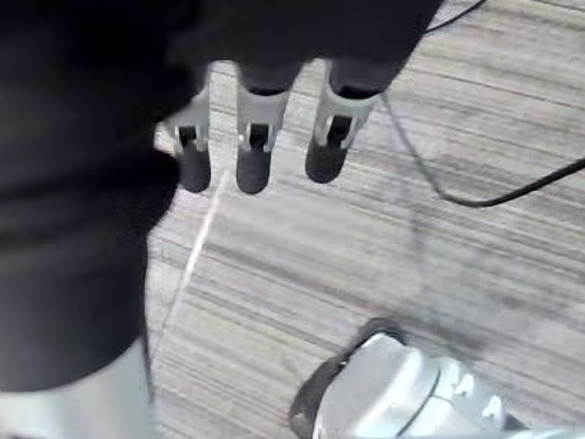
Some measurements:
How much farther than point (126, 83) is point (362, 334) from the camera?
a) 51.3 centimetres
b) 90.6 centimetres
a)
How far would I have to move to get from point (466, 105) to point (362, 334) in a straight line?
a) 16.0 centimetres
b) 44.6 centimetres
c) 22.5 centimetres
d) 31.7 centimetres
d)
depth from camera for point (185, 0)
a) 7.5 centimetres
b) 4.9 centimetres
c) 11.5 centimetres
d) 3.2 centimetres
b)
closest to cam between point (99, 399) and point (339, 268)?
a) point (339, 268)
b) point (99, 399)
b)
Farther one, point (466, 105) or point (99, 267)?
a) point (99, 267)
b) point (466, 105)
b)
